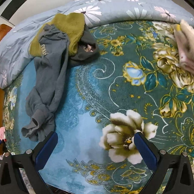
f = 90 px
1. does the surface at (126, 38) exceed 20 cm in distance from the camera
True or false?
True.
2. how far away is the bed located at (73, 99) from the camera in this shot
Seen from the camera, the bed located at (73, 99) lies at a depth of 31.3 cm.
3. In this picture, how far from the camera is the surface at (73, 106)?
The distance from the camera to the surface at (73, 106) is 30.8 cm.
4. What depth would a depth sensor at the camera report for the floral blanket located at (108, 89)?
The distance between the camera and the floral blanket located at (108, 89) comes out to 28.1 cm.
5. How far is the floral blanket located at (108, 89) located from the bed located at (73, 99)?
distance from the floral blanket located at (108, 89) to the bed located at (73, 99) is roughly 12.4 cm
